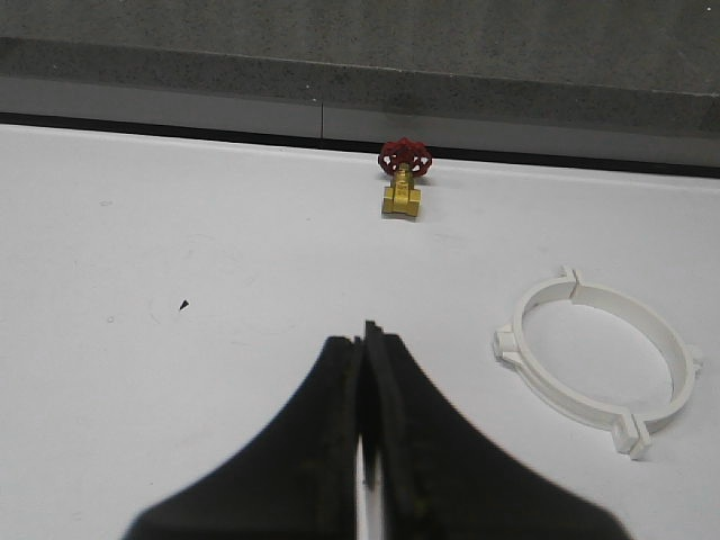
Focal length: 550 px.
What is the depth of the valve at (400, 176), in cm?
53.5
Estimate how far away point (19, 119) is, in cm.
59.4
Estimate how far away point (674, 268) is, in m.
0.484
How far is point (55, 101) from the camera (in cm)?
57.6
